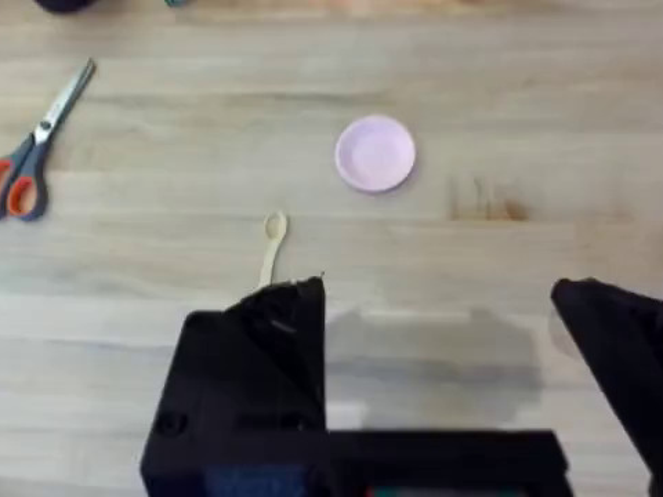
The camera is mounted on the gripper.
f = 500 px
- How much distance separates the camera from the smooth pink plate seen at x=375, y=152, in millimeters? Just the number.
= 498
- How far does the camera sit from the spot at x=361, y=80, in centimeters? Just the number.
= 52.6
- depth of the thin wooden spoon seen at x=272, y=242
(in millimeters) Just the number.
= 497
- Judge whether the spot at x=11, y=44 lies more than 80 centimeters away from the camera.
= no
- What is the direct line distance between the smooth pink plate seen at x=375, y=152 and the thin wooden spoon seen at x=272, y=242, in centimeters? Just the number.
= 13.4
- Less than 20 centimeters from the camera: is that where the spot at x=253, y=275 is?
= no
